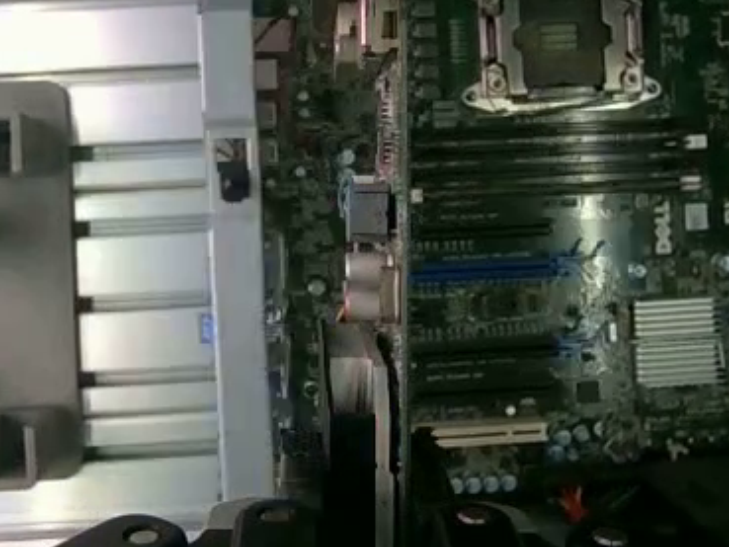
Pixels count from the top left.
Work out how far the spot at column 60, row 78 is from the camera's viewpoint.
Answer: 39.6 cm.
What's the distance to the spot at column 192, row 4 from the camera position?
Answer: 39.7 cm.
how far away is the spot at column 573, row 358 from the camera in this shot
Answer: 40.8 cm.
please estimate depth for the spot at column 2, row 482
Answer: 37.2 cm.
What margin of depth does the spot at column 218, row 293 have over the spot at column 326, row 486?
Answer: 11.1 cm.
